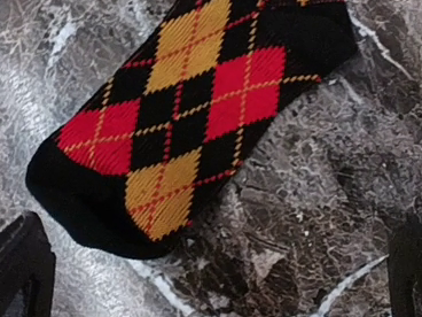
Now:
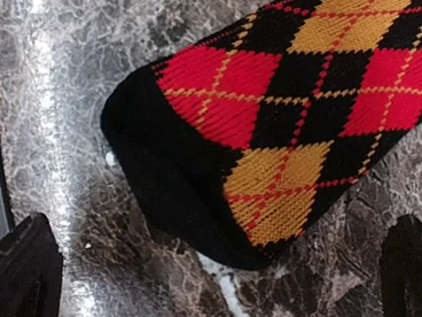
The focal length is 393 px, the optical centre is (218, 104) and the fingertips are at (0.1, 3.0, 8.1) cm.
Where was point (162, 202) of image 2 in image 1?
[84, 228]
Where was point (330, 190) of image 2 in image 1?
[209, 184]
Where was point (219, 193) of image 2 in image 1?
[123, 210]
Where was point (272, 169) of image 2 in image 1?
[152, 181]
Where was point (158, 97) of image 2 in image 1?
[61, 155]
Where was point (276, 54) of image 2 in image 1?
[136, 99]
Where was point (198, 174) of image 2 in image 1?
[103, 200]
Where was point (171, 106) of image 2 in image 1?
[70, 158]
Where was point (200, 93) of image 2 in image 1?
[86, 144]
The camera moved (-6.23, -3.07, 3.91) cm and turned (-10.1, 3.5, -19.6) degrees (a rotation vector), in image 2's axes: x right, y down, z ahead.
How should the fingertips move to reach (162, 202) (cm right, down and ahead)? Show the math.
Match in image 1: (84, 228)
Lens distortion: too large to triangulate
Depth ≈ 12.6 cm
Right of the camera = (x - centre x) × depth / focal length = (162 - 218) × 12.6 / 393 = -1.8 cm
Down from the camera = (y - centre y) × depth / focal length = (202 - 104) × 12.6 / 393 = 3.1 cm
Offset = (right, down, depth) - fingertips = (-1.8, 3.1, 12.6) - (0.1, 3.0, 8.1) = (-1.9, 0.1, 4.5) cm
Is that point where the fingertips would close? no
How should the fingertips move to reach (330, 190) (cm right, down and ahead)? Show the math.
Match in image 1: (209, 184)
Lens distortion: small
With the camera's turn undone = (209, 184) rotated by (10.1, -3.5, 19.6) degrees = (171, 104)
Disparity in x = 171 - 330 = -159 px
Pixels from centre = 171 - 218 = -47 px
Depth = (focal length × move right - pixels from centre × move ahead) / disparity = (393 × (-6.23) - (-47) × 3.91) / (-159) = (-2448.39 - (-183.77)) / (-159) = -2264.62 / (-159) = 14.2 cm
Right of the camera ≈ 4.3 cm
Down from the camera ≈ 3.3 cm
Offset = (right, down, depth) - fingertips = (4.3, 3.3, 14.2) - (0.1, 3.0, 8.1) = (4.2, 0.3, 6.1) cm
Is that point where the fingertips would close? no
